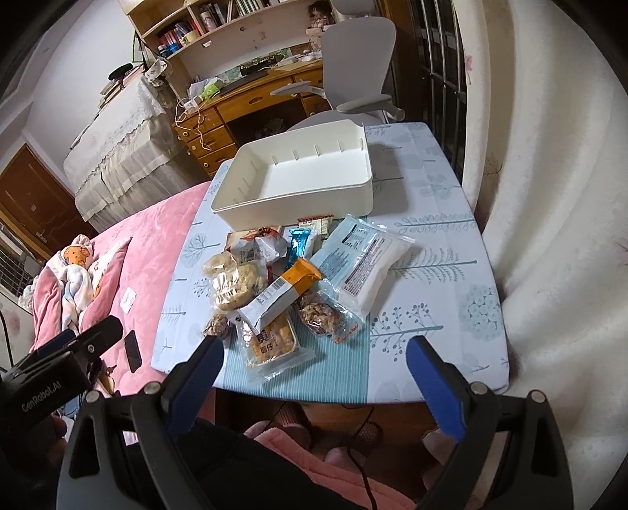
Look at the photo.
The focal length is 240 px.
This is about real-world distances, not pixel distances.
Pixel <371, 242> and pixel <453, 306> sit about 16 centimeters from each other.
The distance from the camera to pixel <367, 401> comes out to 28 centimeters.
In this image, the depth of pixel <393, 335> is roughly 32 centimeters.
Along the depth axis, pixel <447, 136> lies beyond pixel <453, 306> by 43 centimeters.
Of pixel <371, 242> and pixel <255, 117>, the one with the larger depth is pixel <255, 117>.
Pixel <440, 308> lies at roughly 31 centimeters from the camera.
